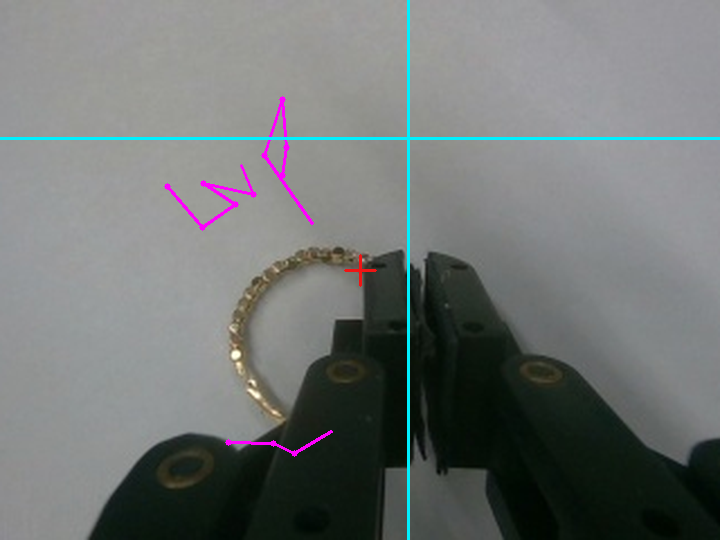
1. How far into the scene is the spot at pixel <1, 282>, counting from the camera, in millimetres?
124
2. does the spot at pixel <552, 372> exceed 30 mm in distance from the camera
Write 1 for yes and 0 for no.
1
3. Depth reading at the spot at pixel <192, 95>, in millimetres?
142
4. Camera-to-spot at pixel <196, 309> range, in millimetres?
120
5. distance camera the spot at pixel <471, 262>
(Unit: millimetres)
122
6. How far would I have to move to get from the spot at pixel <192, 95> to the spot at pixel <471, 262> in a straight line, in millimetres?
93
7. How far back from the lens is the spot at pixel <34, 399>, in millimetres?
113
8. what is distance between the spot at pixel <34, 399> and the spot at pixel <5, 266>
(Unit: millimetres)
36
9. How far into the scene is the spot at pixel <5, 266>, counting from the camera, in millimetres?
125
